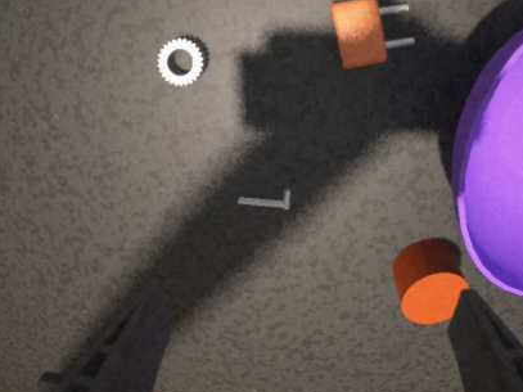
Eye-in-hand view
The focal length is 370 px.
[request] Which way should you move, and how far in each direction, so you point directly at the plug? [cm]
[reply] Adjust 2.7 cm to the right and 6.6 cm up.
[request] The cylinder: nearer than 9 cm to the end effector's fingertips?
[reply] No.
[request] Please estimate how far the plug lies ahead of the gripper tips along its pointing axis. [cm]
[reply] I'd say 12.7 cm.
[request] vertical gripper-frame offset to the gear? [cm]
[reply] Nudge it 4.9 cm up.
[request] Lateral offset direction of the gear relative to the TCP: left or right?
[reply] I'm going with left.
